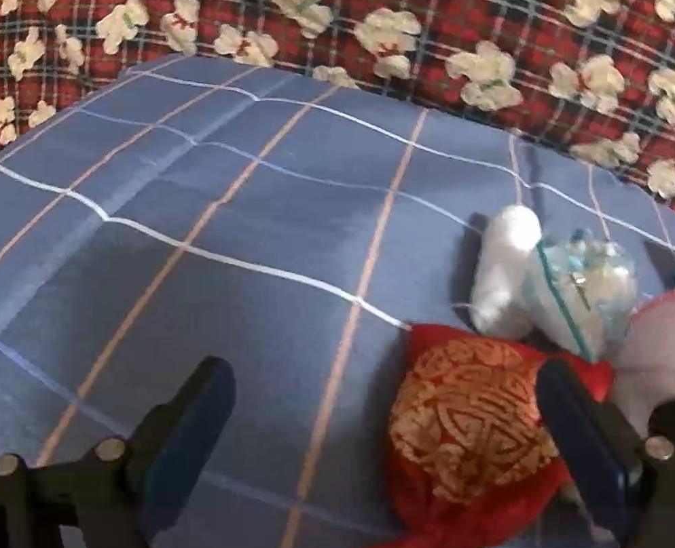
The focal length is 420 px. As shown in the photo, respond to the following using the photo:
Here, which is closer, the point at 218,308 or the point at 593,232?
the point at 218,308

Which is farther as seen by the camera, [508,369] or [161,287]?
[161,287]

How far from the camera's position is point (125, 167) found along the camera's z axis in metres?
0.229

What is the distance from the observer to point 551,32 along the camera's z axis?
280 millimetres

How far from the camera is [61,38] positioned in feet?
1.303

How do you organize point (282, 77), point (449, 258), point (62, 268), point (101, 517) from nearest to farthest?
point (101, 517), point (62, 268), point (449, 258), point (282, 77)

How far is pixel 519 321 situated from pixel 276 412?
109mm

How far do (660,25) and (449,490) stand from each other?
1.313ft

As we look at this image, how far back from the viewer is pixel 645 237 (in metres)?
0.296

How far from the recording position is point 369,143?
298 mm

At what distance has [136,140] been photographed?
0.826ft

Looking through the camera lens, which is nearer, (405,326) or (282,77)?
(405,326)

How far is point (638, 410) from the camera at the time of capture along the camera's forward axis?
0.116 m

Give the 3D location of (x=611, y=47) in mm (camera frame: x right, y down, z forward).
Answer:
(240, -202, 269)

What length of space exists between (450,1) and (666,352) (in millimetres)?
315

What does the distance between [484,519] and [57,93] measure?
25.92 inches

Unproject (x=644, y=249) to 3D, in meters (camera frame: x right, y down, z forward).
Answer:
(0.258, -0.017, 0.282)

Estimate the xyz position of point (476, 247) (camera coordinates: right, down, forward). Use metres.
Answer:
(0.081, -0.015, 0.233)

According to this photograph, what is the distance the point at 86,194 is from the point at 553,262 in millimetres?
245

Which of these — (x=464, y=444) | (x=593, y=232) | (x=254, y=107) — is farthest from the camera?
(x=254, y=107)

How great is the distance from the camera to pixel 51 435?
11.6 cm

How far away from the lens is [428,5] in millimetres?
296

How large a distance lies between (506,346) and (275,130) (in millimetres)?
227
